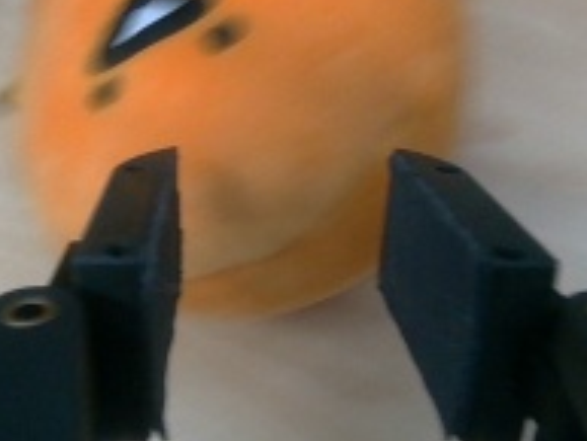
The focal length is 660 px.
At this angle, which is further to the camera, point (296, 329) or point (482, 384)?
point (296, 329)

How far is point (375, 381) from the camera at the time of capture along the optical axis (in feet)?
0.64

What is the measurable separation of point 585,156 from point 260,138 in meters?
0.12

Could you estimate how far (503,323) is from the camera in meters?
0.08

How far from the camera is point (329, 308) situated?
0.20 metres

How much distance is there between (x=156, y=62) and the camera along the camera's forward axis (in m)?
0.15

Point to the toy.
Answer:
(275,7)

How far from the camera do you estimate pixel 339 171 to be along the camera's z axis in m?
0.15

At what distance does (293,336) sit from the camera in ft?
0.66

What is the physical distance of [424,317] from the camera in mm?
94

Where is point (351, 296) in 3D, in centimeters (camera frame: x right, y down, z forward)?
(1.7, 2.3, 20.5)

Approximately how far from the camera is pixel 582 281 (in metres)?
0.20

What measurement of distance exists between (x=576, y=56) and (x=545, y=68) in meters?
0.01

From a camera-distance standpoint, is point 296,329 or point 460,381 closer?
point 460,381

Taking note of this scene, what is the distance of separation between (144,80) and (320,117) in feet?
0.14

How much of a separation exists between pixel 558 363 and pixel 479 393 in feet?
0.04

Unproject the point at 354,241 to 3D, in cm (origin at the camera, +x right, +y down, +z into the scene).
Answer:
(1.4, 0.5, 16.4)

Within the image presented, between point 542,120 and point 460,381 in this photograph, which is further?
point 542,120
